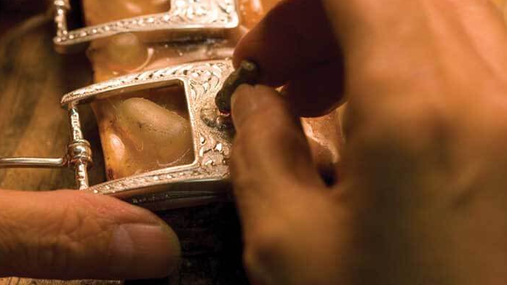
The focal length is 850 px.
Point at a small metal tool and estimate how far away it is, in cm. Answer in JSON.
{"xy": [234, 82], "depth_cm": 18.8}
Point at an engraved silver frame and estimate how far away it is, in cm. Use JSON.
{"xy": [154, 182], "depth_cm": 19.0}
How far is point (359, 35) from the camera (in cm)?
15.1
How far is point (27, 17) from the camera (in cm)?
25.4
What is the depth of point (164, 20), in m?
0.230
